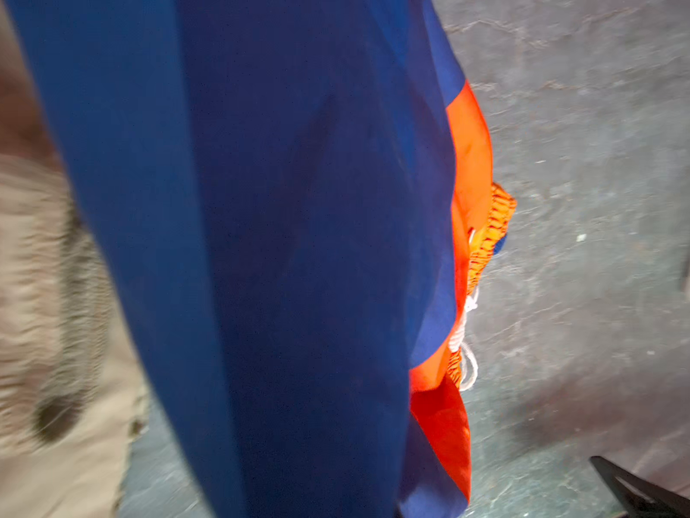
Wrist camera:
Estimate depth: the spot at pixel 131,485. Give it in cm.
Estimated at 21.7 centimeters.
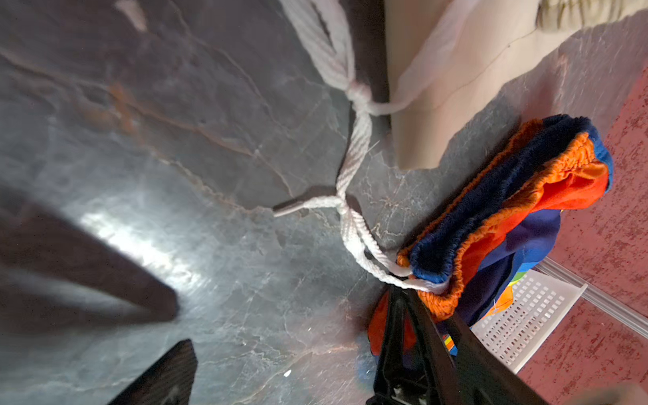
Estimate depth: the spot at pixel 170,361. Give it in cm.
Estimated at 8.2 centimeters.
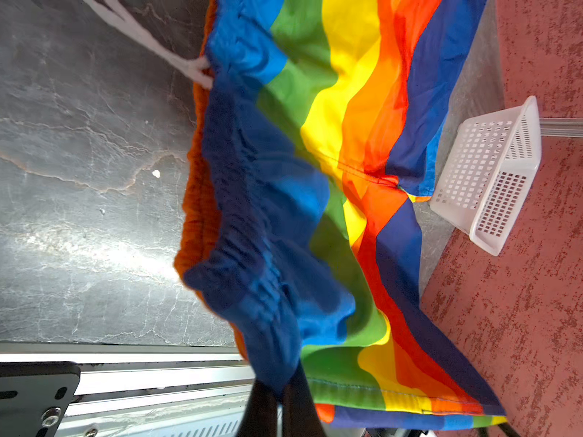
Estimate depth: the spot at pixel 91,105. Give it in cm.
Estimated at 16.3 centimeters.
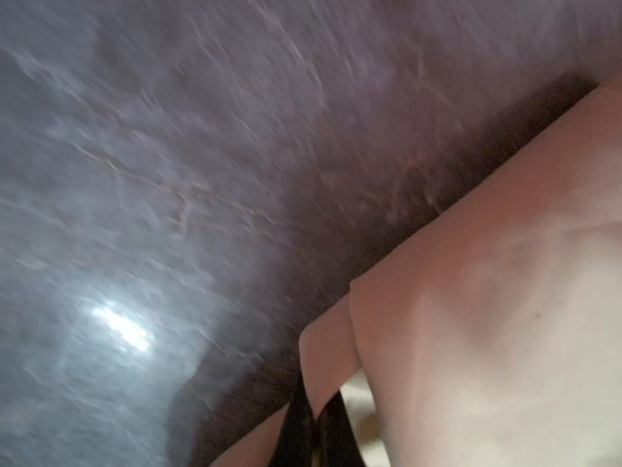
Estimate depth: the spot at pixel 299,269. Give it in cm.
Estimated at 11.4 centimeters.
